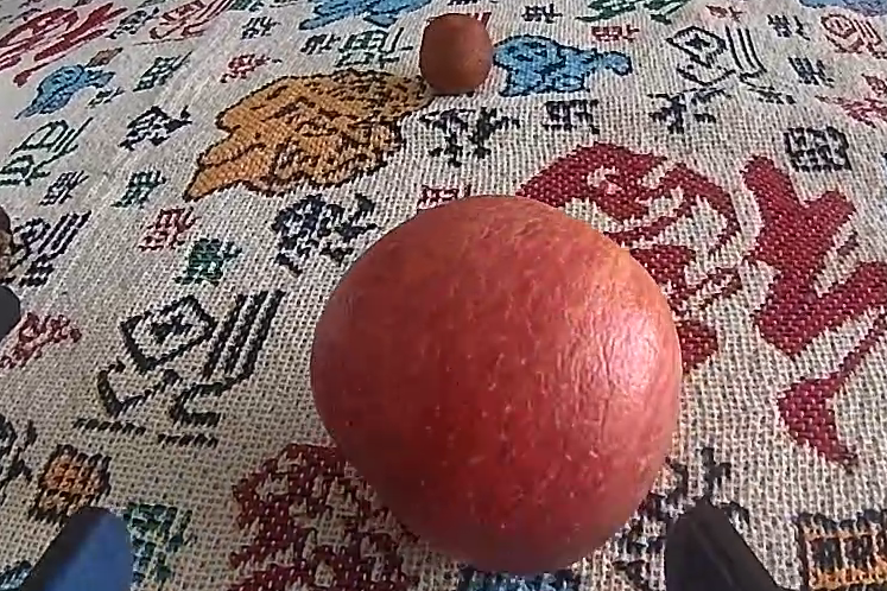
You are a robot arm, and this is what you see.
<question>Tell me which is wider in reality: the red apple seen at (x=496, y=383) or the small brown round fruit seen at (x=457, y=51).</question>
<answer>red apple</answer>
<question>If the small brown round fruit seen at (x=457, y=51) were pushed to the red apple seen at (x=496, y=383), would it move closer to the viewer or farther from the viewer?</question>
<answer>closer</answer>
<question>To be placed on the red apple seen at (x=496, y=383), does the small brown round fruit seen at (x=457, y=51) have to go down or up in the frame?</question>
<answer>down</answer>
